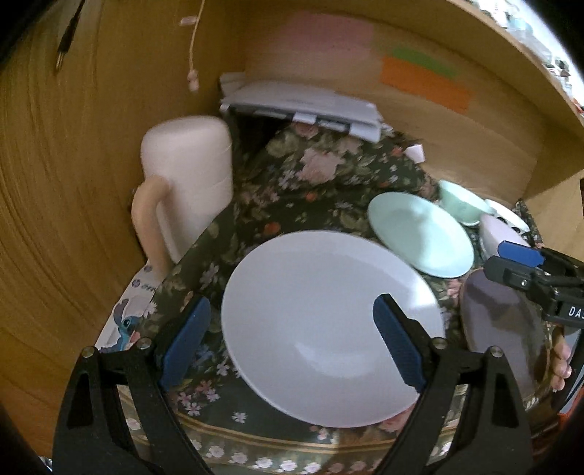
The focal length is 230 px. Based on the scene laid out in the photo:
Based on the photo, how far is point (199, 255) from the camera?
0.539ft

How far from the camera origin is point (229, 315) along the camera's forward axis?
15.6cm

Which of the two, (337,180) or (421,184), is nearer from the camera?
(337,180)

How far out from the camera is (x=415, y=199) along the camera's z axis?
1.162ft

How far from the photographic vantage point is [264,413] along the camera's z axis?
12.9 cm

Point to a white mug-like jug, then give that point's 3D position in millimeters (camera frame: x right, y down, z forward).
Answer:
[186,182], at (-81, -40, 155)

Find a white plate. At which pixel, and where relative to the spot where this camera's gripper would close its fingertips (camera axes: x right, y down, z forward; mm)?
[328, 321], offset (32, 40, 53)

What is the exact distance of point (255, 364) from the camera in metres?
0.133

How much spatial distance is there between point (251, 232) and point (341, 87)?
1.058ft

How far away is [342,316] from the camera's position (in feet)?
0.619

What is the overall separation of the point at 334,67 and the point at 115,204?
0.408 m

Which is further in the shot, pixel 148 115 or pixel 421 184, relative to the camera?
pixel 421 184

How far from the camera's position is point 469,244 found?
27.2 centimetres

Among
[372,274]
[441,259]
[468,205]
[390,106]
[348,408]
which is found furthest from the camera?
[390,106]

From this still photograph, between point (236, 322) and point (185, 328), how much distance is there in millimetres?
83

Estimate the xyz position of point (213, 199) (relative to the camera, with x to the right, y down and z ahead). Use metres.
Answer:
(-0.066, -0.031, 0.180)

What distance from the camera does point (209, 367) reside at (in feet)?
0.490

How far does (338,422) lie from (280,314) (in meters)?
0.104

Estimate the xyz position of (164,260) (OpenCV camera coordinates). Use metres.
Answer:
(-0.099, 0.020, 0.154)
